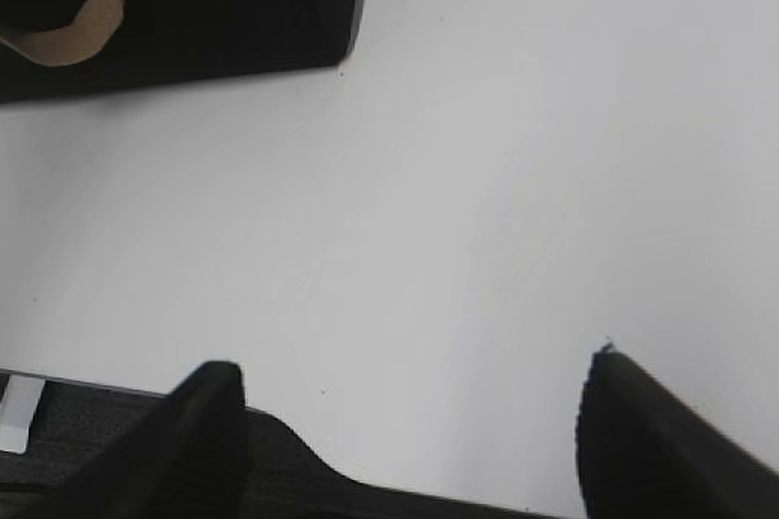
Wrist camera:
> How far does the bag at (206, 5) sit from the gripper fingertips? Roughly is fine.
Looks like 30 cm.
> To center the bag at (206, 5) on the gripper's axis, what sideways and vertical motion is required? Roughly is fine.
Go 9 cm to the left and 4 cm up.
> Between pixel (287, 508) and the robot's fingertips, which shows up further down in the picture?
In the picture, pixel (287, 508) appears further down.
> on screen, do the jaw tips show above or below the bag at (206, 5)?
In the picture, the jaw tips are below the bag at (206, 5).
